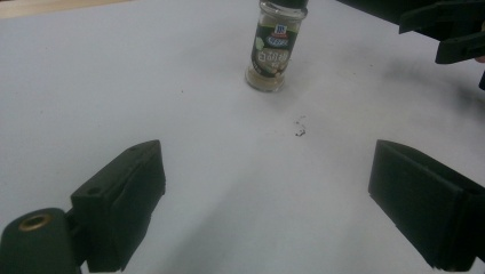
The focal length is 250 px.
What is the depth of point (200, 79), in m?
0.249
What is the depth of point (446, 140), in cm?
25.2
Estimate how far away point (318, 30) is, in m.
0.397
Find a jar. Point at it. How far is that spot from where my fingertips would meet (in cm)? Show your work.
Where the fingertips would meet: pixel (263, 153), depth ≈ 11.4 cm
Jar: pixel (275, 48), depth ≈ 22.1 cm
Ahead = object depth - fingertip depth = 22.1 - 11.4 = 10.7 cm
Right of the fingertips ≈ 1.9 cm
Down from the fingertips ≈ -8.7 cm
Total distance = √(ahead² + right² + down²) = √(10.7² + 1.9² + (-8.7)²) = 13.9 cm
